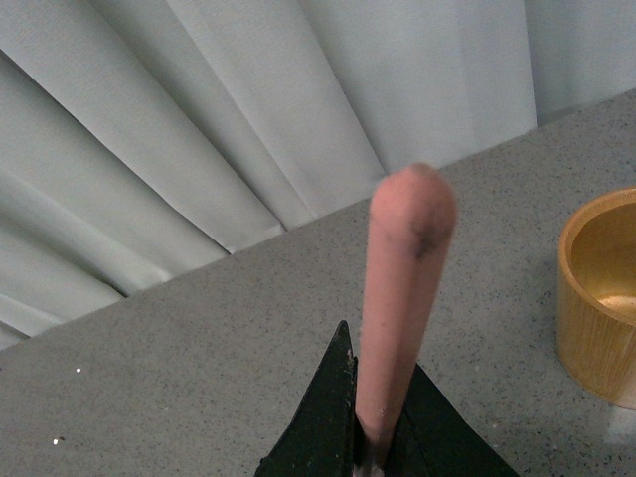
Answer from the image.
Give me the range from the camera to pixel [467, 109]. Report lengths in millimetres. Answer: approximately 386 mm
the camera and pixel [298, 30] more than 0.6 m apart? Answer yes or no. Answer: no
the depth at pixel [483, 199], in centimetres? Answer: approximately 39.1 cm
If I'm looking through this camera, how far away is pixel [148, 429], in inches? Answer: approximately 16.4 in
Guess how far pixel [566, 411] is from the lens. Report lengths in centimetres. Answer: approximately 26.8 cm
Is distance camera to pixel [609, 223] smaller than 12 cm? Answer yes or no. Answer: no
